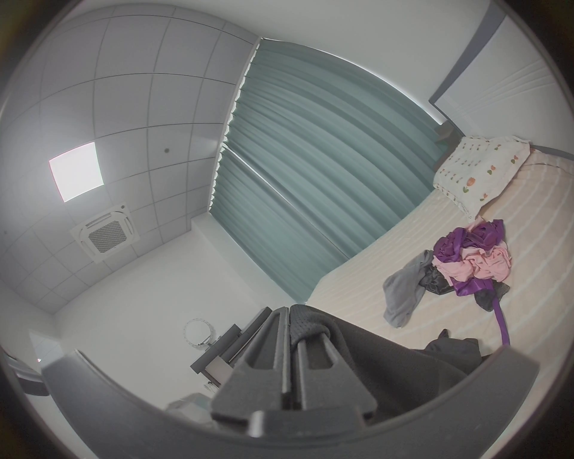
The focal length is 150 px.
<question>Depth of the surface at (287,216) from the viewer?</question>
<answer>The distance from the camera to the surface at (287,216) is 85.2 in.</answer>
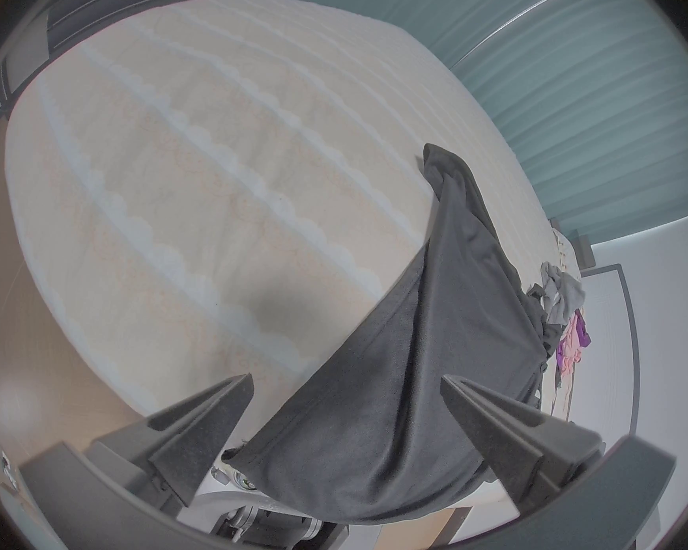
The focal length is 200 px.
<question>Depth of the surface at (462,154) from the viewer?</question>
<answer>The distance from the camera to the surface at (462,154) is 12.7 in.</answer>
